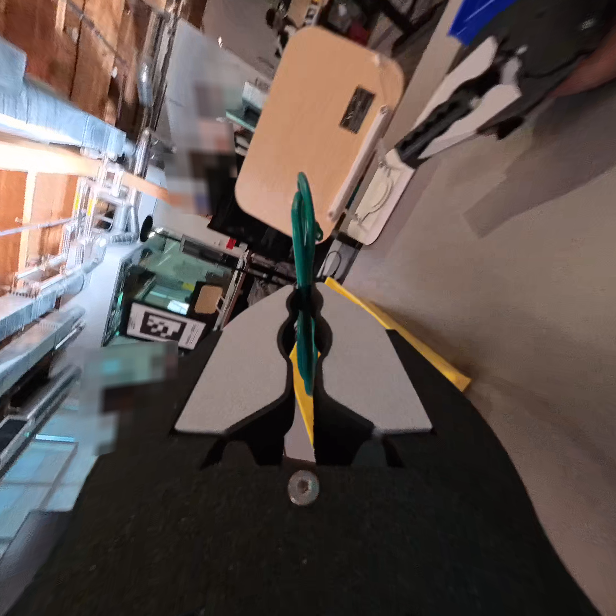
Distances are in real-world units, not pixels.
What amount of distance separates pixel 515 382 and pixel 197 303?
2.921 meters

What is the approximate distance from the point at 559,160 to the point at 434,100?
6.29 inches

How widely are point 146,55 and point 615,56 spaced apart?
19.308 ft

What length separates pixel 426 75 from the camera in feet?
2.016

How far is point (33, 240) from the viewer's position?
4023 millimetres

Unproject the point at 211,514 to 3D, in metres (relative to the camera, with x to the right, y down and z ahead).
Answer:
(-0.017, 0.036, 0.045)

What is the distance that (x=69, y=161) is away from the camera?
10.736ft

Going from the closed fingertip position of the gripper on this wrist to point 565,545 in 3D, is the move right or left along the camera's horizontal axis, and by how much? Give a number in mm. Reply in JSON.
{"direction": "right", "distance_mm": 208}

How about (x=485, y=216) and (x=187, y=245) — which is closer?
(x=485, y=216)

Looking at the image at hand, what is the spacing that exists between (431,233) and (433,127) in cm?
17.6

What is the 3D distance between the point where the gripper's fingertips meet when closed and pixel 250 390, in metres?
0.079

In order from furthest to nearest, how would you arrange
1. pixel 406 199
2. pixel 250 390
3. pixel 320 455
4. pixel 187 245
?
1. pixel 187 245
2. pixel 406 199
3. pixel 320 455
4. pixel 250 390

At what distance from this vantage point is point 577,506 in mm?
208

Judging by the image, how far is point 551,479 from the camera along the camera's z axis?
0.738 feet

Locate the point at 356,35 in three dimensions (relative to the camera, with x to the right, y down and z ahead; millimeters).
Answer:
(653, -3655, 3470)

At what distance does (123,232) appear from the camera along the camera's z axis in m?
4.952

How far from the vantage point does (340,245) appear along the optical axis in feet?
2.445

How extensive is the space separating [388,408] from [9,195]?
493.0 cm

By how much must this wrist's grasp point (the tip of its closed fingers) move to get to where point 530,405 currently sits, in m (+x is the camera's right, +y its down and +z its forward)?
(0.219, 0.106, 0.110)

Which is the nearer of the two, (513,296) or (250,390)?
(250,390)

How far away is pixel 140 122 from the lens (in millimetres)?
4848

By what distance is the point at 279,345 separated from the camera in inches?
3.46

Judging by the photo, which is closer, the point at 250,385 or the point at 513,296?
the point at 250,385

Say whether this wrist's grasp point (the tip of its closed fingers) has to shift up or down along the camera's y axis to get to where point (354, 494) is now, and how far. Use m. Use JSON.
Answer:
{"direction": "down", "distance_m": 0.045}

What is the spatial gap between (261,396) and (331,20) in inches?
219.25

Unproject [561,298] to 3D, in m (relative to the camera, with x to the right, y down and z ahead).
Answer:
(0.253, -0.010, 0.257)

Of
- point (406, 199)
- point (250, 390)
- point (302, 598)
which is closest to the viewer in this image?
point (302, 598)
